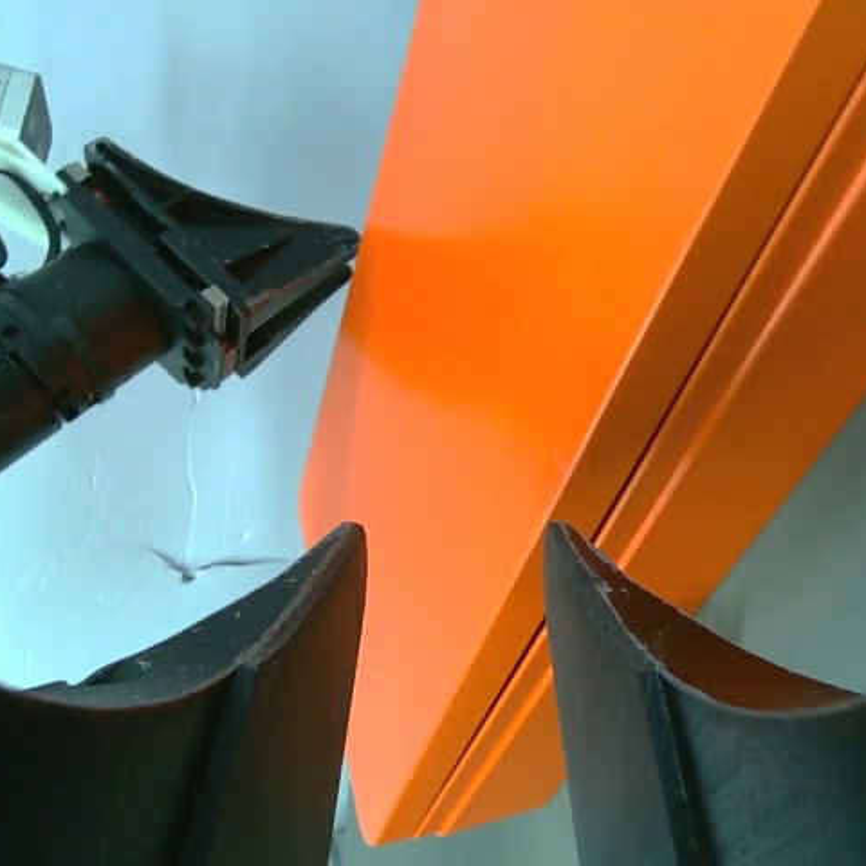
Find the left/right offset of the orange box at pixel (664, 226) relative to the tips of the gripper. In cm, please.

Right 4.3 cm.

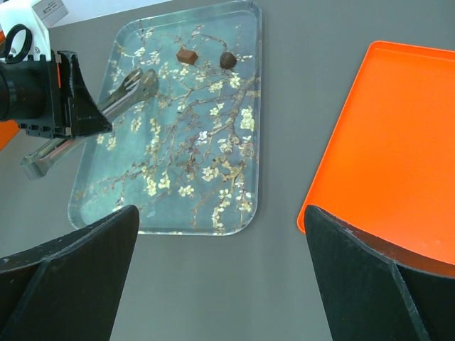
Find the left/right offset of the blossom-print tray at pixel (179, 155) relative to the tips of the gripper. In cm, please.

Left 7.2 cm.

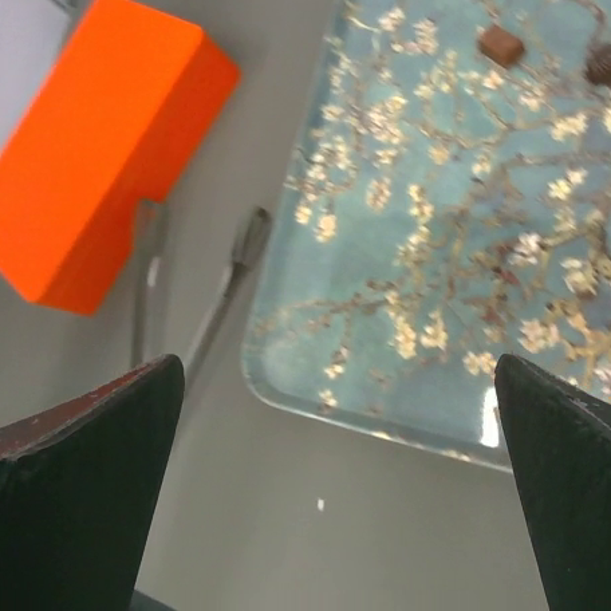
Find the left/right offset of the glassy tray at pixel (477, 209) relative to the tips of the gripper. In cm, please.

Right 10.3 cm.

